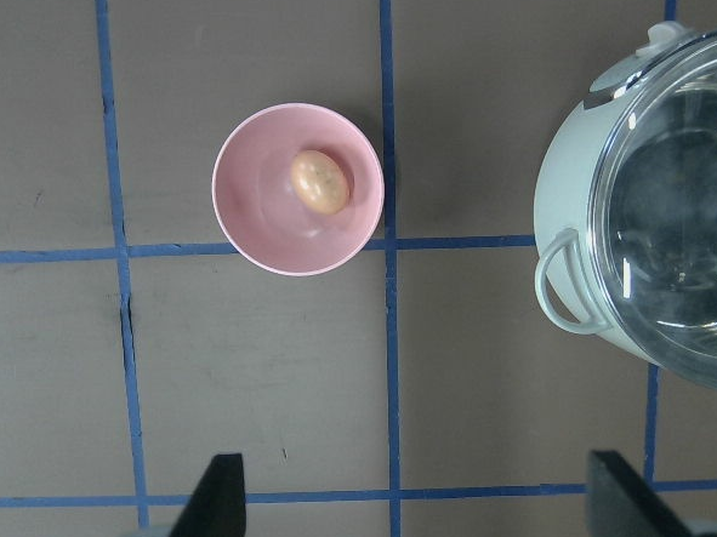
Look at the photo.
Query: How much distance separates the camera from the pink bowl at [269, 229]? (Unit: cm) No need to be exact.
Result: 48 centimetres
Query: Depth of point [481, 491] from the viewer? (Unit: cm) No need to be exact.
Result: 53 centimetres
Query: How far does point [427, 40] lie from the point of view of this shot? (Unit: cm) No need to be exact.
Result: 47 centimetres
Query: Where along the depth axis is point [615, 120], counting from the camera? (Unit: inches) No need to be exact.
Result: 14 inches
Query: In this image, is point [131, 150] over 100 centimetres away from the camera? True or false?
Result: False
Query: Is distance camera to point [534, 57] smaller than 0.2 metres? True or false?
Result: False
